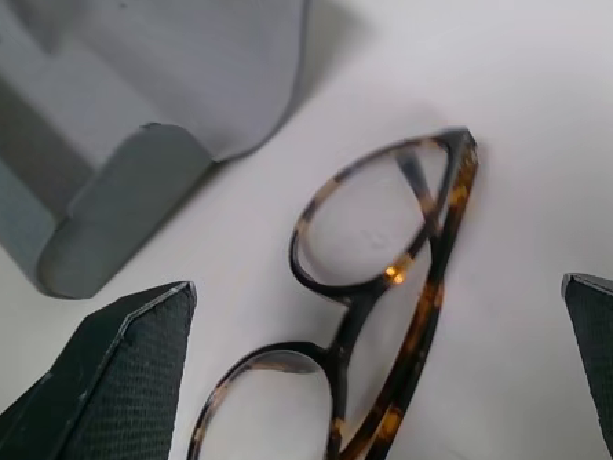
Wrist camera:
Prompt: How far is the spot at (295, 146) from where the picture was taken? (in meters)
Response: 0.173 meters

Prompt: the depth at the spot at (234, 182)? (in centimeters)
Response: 17.2 centimeters

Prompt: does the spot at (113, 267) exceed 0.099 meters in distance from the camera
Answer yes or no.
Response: Yes

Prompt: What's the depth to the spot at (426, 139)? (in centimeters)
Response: 16.5 centimeters

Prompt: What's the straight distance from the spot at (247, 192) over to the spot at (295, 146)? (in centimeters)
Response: 2.1 centimeters

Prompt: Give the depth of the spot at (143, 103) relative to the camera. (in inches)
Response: 7.5 inches

